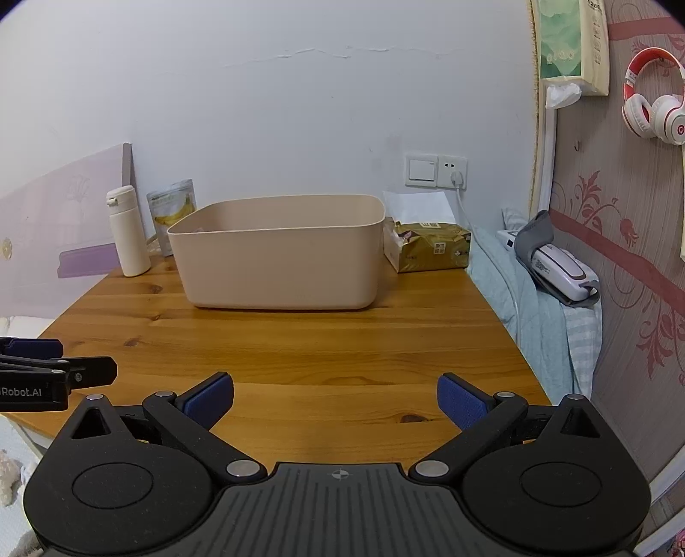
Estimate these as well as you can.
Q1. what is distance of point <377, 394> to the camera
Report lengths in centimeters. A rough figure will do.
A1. 28 centimeters

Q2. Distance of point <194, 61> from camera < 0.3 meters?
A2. no

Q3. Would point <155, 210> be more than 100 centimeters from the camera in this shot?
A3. no

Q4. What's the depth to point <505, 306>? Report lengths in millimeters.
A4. 477 millimeters

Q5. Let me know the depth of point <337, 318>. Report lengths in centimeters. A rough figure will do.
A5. 40 centimeters

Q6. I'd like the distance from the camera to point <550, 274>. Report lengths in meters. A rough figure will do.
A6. 0.51 meters

